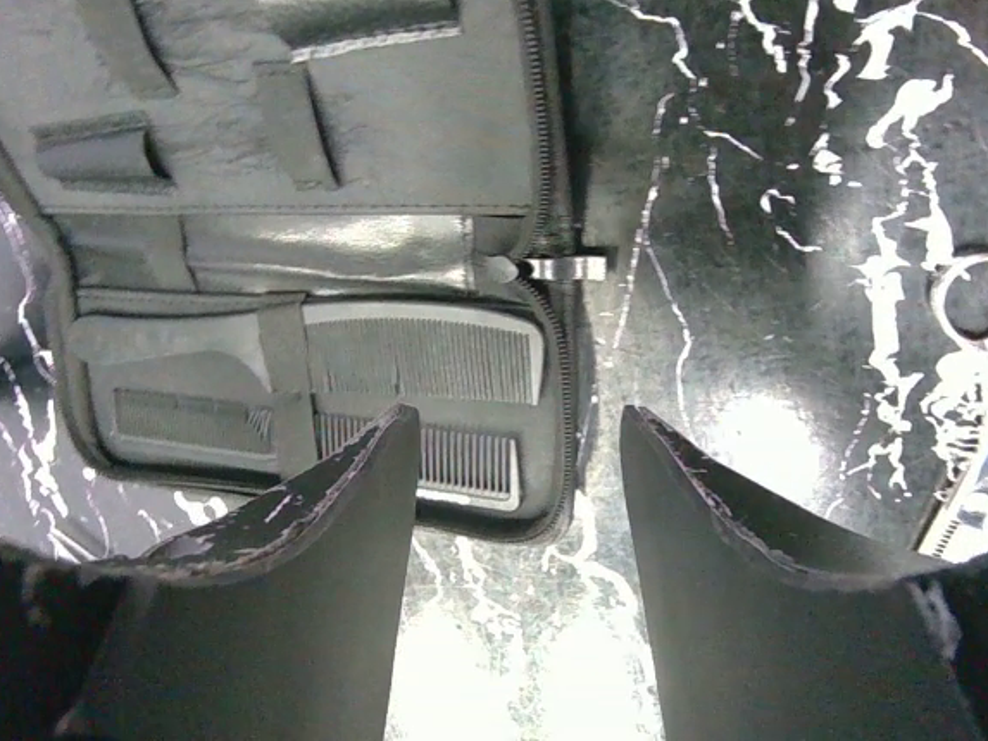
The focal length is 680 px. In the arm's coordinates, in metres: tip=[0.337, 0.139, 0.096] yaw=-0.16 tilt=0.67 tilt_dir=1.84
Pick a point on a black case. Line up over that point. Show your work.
Black case: at (271, 136)
Where the gripper would land: (597, 328)
Error right in the image ~ -0.101 m
Error up in the image ~ 0.063 m
Image right, in the arm's axes = (cos(yaw), sin(yaw)) = (cos(-0.16), sin(-0.16)) = (0.987, -0.159)
Image up, in the arm's axes = (-sin(yaw), cos(yaw)) = (0.159, 0.987)
Move = error right * image right + error up * image up = -0.101 * (0.987, -0.159) + 0.063 * (0.159, 0.987) = (-0.090, 0.078) m
Target = tip + move = (0.337, 0.139) + (-0.090, 0.078) = (0.247, 0.217) m
Length of the move = sqrt((-0.090)**2 + 0.078**2) = 0.119 m
Already lined up (within 0.02 m)? 0.119 >= 0.02, so no
